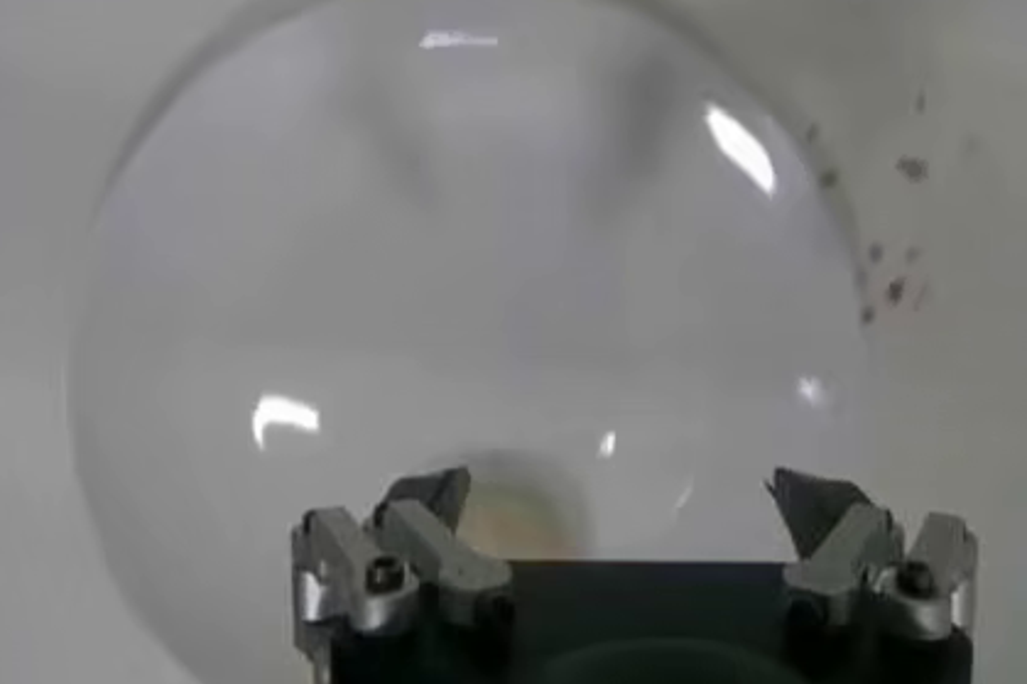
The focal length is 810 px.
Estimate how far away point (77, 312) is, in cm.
30.8
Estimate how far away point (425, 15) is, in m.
0.319
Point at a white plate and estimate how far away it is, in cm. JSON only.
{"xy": [474, 248], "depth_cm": 34.0}
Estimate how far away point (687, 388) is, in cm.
35.8
